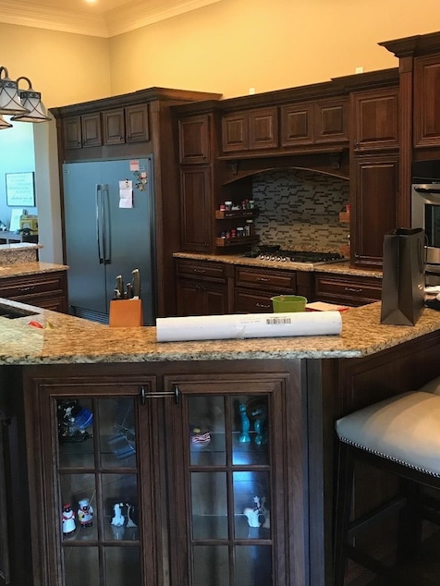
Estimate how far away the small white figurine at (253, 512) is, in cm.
188.8
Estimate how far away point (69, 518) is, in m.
1.94
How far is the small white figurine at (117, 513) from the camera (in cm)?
193.2
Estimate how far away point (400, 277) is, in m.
2.10
